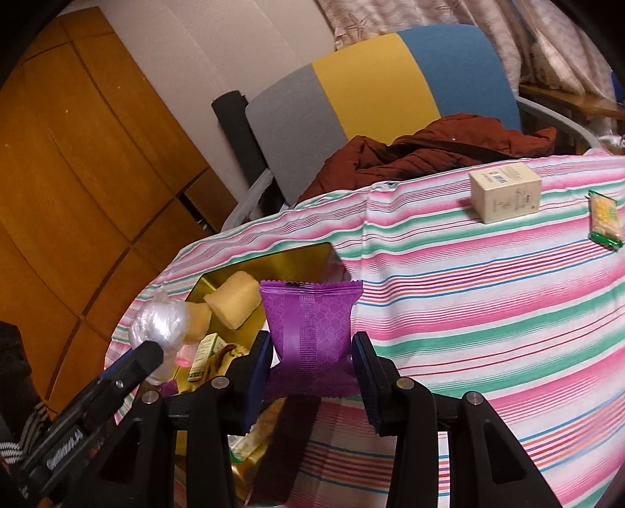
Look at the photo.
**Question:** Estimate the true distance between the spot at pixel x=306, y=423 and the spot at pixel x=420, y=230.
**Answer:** about 0.256 m

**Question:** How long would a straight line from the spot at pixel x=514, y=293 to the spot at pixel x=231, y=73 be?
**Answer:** about 1.388 m

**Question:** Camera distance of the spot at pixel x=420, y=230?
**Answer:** about 0.283 m

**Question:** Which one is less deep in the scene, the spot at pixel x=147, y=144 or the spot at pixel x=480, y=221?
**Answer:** the spot at pixel x=480, y=221

